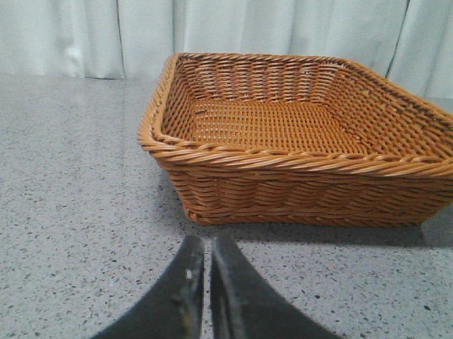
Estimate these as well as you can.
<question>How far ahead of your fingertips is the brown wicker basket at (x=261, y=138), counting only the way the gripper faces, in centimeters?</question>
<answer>29.1 centimeters</answer>
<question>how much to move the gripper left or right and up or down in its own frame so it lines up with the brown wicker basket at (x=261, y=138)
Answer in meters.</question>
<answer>right by 0.062 meters and down by 0.037 meters</answer>
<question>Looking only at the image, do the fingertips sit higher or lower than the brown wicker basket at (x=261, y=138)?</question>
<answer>lower</answer>
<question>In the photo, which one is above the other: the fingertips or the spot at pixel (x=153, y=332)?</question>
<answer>the fingertips</answer>
